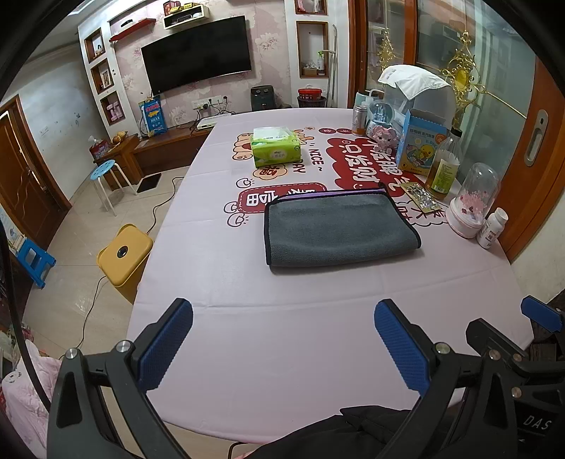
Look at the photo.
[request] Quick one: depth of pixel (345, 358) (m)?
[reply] 0.276 m
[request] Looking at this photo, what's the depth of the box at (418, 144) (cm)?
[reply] 47.8 cm
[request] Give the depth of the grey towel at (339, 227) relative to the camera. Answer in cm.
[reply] 42.0 cm
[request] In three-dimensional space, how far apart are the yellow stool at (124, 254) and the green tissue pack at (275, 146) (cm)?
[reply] 84.0 cm
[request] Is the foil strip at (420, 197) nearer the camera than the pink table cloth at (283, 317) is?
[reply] No
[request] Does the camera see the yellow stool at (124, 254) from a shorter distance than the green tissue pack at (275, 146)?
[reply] No
